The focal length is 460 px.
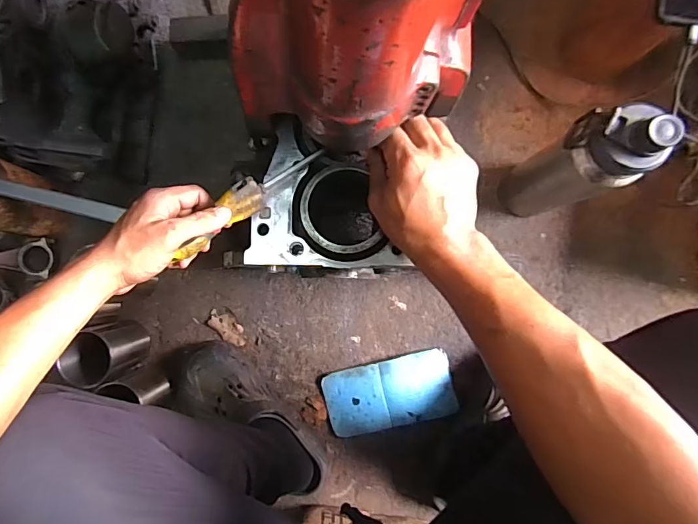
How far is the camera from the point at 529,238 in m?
0.749

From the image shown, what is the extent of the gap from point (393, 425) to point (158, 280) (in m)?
0.428

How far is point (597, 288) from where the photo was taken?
2.468 ft

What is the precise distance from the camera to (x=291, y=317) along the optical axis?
28.34 inches

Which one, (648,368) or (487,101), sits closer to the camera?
(648,368)

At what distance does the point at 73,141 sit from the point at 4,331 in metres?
0.357

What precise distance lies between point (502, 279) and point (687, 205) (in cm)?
54.3

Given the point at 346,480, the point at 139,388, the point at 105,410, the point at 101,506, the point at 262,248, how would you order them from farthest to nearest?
1. the point at 346,480
2. the point at 139,388
3. the point at 262,248
4. the point at 105,410
5. the point at 101,506

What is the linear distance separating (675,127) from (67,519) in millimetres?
605

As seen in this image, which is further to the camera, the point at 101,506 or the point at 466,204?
the point at 466,204

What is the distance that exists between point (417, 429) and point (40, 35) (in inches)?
28.98

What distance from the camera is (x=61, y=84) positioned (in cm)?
55.6

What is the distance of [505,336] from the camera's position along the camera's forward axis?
13.84 inches

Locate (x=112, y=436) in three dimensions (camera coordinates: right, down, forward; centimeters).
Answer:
(-19.0, 14.0, 33.9)

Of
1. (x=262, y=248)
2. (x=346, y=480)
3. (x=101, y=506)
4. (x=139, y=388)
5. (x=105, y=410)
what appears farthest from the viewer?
(x=346, y=480)

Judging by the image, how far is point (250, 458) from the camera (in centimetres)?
52.5

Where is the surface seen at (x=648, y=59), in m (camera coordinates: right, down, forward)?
(0.404, -0.280, 0.737)

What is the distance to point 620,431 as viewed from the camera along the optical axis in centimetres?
30.0

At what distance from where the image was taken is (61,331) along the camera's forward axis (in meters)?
0.316

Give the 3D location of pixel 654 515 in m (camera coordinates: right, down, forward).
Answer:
(0.161, 0.138, 0.281)

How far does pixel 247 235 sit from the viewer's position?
45.0 centimetres

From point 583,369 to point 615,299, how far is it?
486 mm

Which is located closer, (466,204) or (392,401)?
(466,204)
